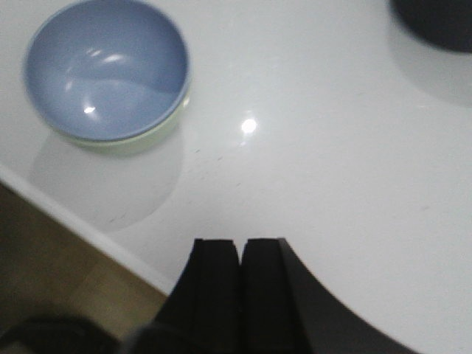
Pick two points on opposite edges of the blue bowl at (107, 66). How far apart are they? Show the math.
Physical size ≈ 13.2 cm
Opposite edges: (25, 71), (189, 71)
Apparent size = 189 - 25 = 164 px
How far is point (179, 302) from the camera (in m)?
0.082
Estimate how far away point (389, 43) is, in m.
0.434
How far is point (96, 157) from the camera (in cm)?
34.7
